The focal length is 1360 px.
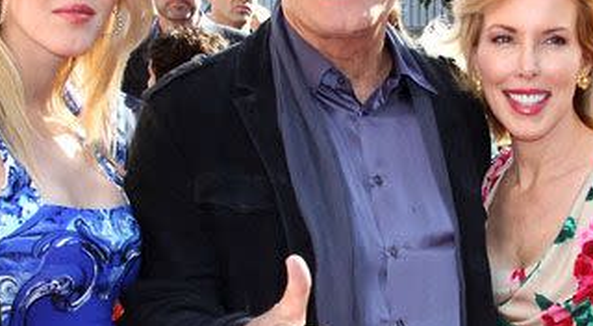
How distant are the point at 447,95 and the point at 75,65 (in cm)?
77

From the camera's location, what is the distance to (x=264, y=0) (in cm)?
2058

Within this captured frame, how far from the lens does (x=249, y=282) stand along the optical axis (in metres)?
2.44

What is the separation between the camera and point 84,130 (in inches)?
109

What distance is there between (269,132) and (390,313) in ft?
1.31

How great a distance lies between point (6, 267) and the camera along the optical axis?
236cm

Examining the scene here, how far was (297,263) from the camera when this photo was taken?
78.8 inches

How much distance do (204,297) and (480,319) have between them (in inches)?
21.0

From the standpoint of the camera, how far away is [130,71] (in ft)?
20.0

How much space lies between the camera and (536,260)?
2679 millimetres

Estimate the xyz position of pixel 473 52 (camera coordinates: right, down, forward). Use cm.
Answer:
(37, -23, 285)

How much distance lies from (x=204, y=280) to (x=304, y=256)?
0.60 ft

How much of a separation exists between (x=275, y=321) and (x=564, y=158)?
3.20 ft

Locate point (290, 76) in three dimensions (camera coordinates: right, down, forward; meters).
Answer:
(-0.01, -0.17, 2.62)

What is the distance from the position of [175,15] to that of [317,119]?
3.97 m

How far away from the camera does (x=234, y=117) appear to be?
2.52 metres

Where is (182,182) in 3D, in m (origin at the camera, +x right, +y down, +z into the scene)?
(-0.21, 0.04, 2.46)

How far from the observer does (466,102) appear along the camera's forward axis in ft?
9.13
